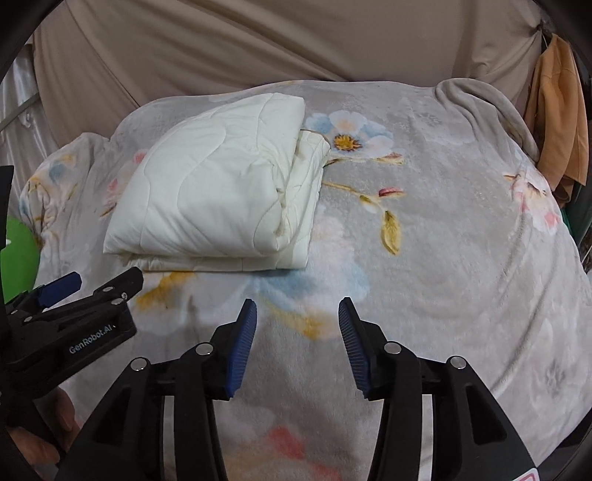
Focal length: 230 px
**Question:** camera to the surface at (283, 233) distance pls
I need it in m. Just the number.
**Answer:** 0.184

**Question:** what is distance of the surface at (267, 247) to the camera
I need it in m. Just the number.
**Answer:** 0.173

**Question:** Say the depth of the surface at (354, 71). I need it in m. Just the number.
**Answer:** 0.476

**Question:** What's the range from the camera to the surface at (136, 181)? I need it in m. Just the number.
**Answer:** 0.214

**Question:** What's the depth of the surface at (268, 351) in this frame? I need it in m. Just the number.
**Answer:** 0.210

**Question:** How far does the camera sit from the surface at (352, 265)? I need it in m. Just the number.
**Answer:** 0.256

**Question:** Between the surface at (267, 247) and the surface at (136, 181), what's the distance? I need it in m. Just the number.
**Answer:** 0.189

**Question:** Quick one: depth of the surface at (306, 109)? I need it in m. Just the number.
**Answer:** 0.422

